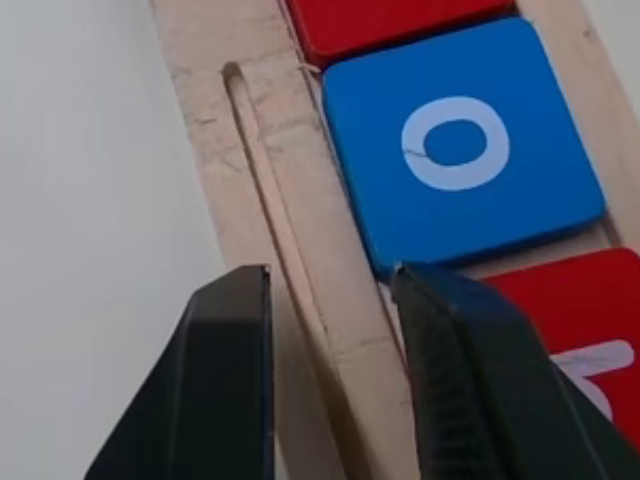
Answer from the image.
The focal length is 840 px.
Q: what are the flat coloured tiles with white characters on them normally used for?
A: they're normally used for learning letters or spelling out words.
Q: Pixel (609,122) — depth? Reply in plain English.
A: The camera depth at pixel (609,122) is 11.9 centimetres.
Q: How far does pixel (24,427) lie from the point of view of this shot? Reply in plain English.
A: The picture puts pixel (24,427) at a depth of 12.4 centimetres.
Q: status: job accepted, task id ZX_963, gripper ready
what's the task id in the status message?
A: ZX_963
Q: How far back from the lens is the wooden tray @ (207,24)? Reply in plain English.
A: The range from the camera to the wooden tray @ (207,24) is 12.2 centimetres.
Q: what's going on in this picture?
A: two dark gripper fingers are positioned over the edge of a grooved wooden tray holding red and blue tiles with white characters, on a pale surface.
